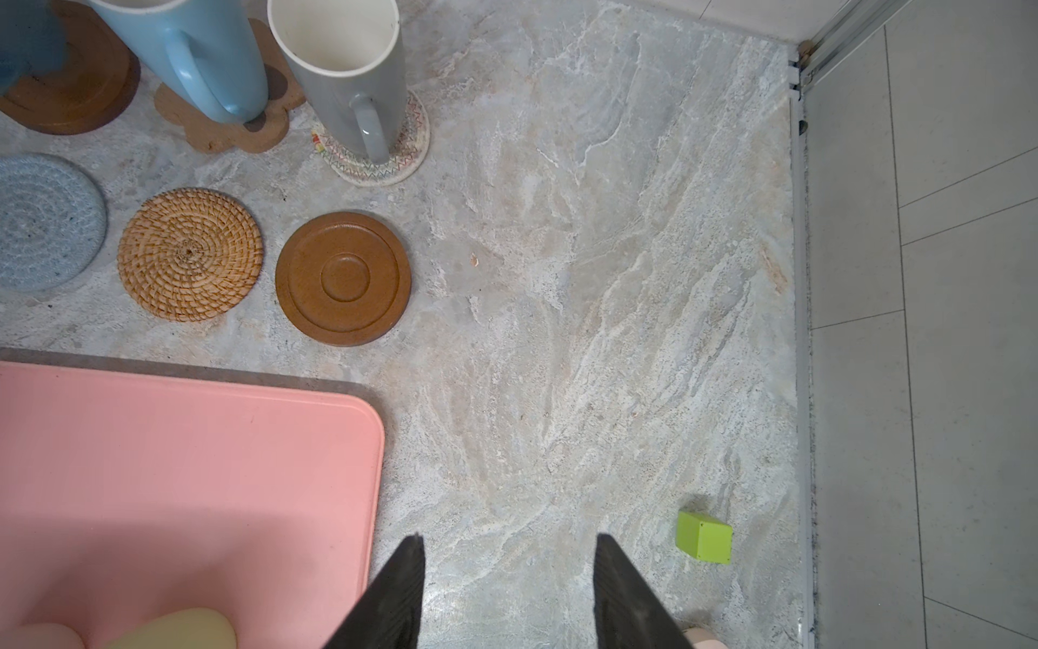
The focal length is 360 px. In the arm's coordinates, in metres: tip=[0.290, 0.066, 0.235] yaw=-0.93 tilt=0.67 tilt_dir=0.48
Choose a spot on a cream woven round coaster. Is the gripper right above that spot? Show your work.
Cream woven round coaster: at (192, 244)
Going straight down, the gripper lands at: (465, 465)
Offset right in the picture ≈ -0.227 m
Offset up in the picture ≈ 0.172 m
Picture right, in the arm's axes = (cos(yaw), sin(yaw)) = (cos(-0.93), sin(-0.93)) = (0.598, -0.802)
Picture up, in the arm's axes = (-sin(yaw), cos(yaw)) = (0.802, 0.598)
Move = offset right × picture right + offset up × picture up = -0.227 × (0.598, -0.802) + 0.172 × (0.802, 0.598) = (0.002, 0.285) m
Goal = tip + move = (0.290, 0.066) + (0.002, 0.285) = (0.292, 0.351) m
Distance to move = √(0.002² + 0.285²) = 0.285 m
Lined up (within 0.02 m)? 0.285 ≥ 0.02, so no
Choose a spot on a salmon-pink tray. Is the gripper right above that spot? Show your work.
Salmon-pink tray: at (181, 494)
Going straight down, the gripper lands at: (465, 465)
Offset right in the picture ≈ -0.216 m
Offset up in the picture ≈ -0.015 m
Picture right, in the arm's axes = (cos(yaw), sin(yaw)) = (cos(-0.93), sin(-0.93)) = (0.598, -0.802)
Picture up, in the arm's axes = (-sin(yaw), cos(yaw)) = (0.802, 0.598)
Move = offset right × picture right + offset up × picture up = -0.216 × (0.598, -0.802) + (-0.015) × (0.802, 0.598) = (-0.141, 0.164) m
Goal = tip + move = (0.290, 0.066) + (-0.141, 0.164) = (0.149, 0.230) m
Distance to move = √((-0.141)² + 0.164²) = 0.216 m
Lined up (within 0.02 m)? 0.216 ≥ 0.02, so no
